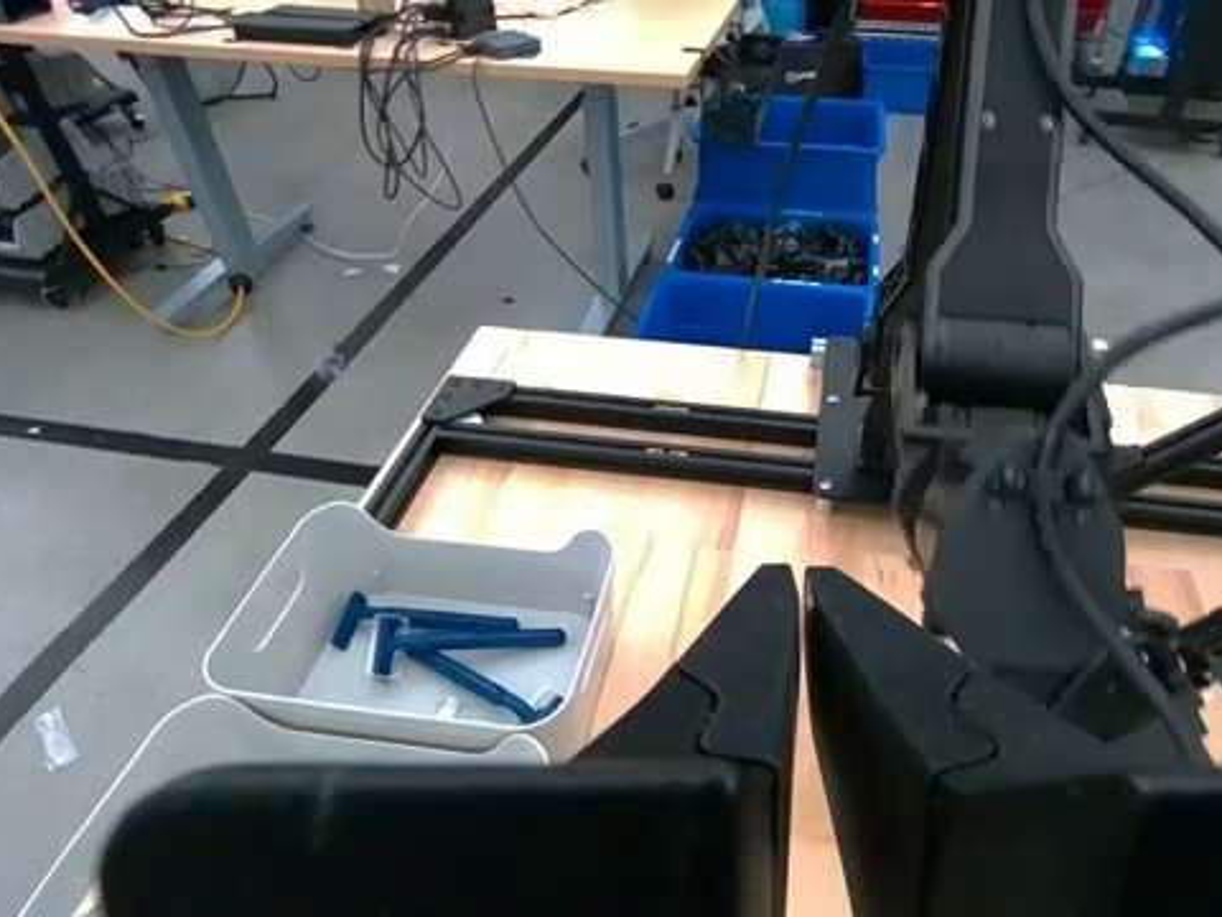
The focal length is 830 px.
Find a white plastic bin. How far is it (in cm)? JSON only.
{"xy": [276, 666], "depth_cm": 46.9}
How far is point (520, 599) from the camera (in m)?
0.53
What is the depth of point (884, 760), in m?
0.07
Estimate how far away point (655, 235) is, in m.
2.69
